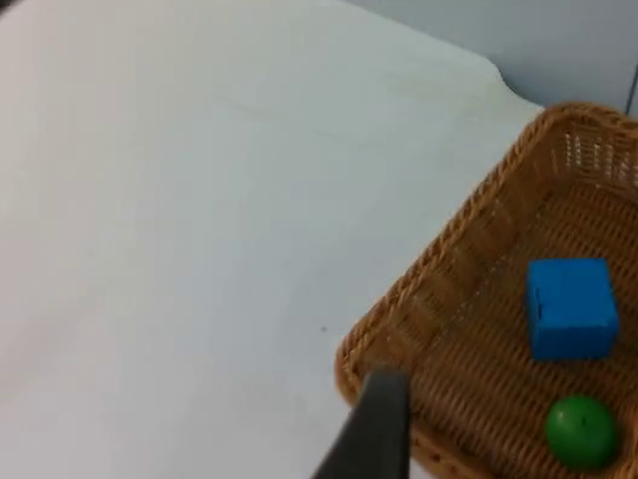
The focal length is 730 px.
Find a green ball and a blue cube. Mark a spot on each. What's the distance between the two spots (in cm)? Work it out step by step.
Green ball: pixel (581, 428), depth ≈ 44.4 cm
Blue cube: pixel (570, 301), depth ≈ 47.0 cm
Gap in the image plane ≈ 7.3 cm
Depth gap = 47.0 - 44.4 = 2.6 cm
Straight-line distance = √(gap in the image plane² + depth gap²) = √(7.3² + 2.6²) = 7.7 cm
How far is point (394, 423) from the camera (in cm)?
9.6
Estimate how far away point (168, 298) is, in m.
0.578
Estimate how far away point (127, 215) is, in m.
0.626
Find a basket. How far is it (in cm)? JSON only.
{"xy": [592, 184], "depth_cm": 58.8}
